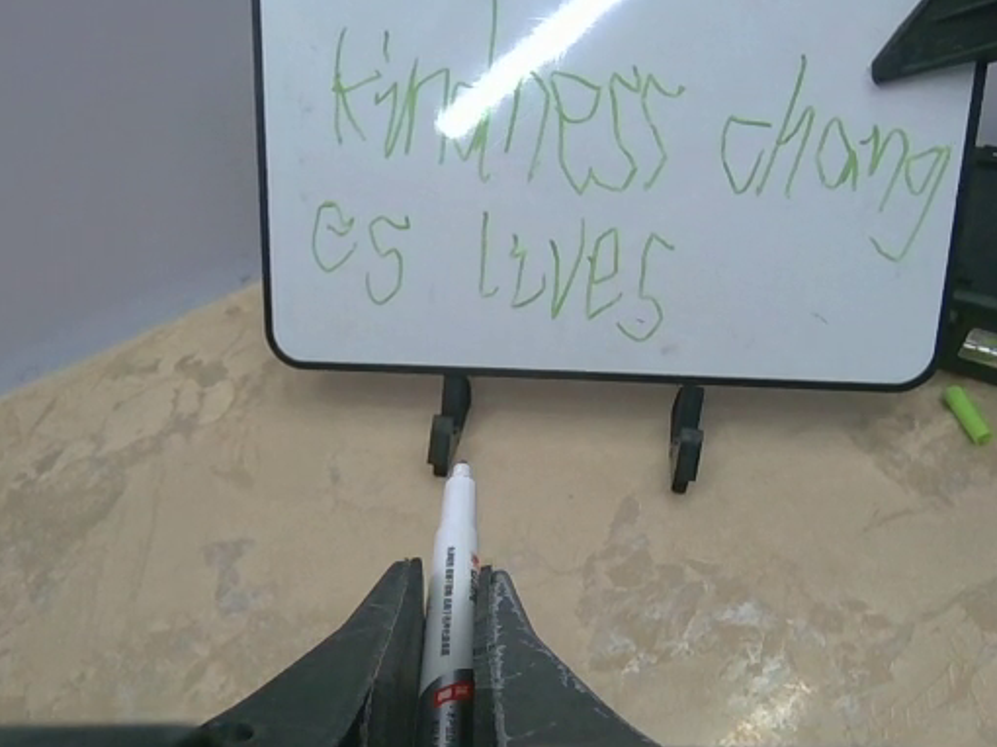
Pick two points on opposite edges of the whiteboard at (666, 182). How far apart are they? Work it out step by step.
Actual span ≈ 40.9 cm
Opposite edges: (262, 182), (958, 182)
Span in the image = 958 - 262 = 696 px
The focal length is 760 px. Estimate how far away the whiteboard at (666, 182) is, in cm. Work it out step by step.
Depth = focal length × actual span / span in the image = 760 × 40.9 / 696 = 44.7 cm
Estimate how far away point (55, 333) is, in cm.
60.5
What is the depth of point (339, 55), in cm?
45.1
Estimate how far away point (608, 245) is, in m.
0.457
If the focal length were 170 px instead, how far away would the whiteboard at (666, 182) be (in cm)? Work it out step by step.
Depth = focal length × actual span / span in the image = 170 × 40.9 / 696 = 10.0 cm
